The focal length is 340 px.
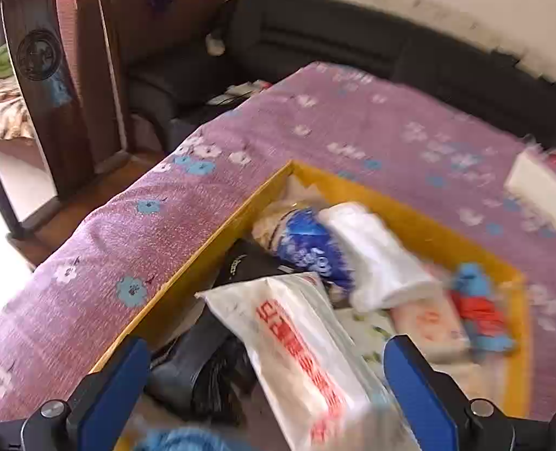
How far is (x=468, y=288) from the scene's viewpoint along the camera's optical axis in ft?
0.754

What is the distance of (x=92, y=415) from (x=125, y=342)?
33 millimetres

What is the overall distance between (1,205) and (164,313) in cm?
57.5

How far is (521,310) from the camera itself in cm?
20.3

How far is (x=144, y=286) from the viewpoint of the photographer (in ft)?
0.688

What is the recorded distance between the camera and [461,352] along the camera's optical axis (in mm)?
190

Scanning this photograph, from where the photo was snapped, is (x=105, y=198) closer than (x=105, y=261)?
No

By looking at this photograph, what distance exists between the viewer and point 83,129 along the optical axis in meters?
0.617

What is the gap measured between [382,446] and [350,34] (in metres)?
1.501

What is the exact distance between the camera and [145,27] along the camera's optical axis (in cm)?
104.7

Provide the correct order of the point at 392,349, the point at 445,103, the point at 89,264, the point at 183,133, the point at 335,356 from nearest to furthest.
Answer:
the point at 392,349
the point at 335,356
the point at 89,264
the point at 183,133
the point at 445,103

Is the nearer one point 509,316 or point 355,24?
point 509,316

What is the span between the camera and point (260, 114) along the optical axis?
40.8cm

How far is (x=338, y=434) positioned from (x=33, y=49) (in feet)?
2.408

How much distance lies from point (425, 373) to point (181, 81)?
126.4 cm

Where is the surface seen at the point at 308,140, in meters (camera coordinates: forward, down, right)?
(0.393, -0.102, 0.037)

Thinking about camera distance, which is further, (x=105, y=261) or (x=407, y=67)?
(x=407, y=67)

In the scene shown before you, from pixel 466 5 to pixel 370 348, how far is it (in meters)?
1.697

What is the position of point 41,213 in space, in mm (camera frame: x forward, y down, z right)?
(590, -36, -507)

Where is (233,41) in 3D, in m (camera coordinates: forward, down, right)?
(1.358, -0.847, -0.194)

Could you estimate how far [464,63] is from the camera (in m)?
1.166

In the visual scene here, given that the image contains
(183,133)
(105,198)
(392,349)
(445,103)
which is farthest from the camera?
(445,103)

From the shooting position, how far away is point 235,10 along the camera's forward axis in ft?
4.365
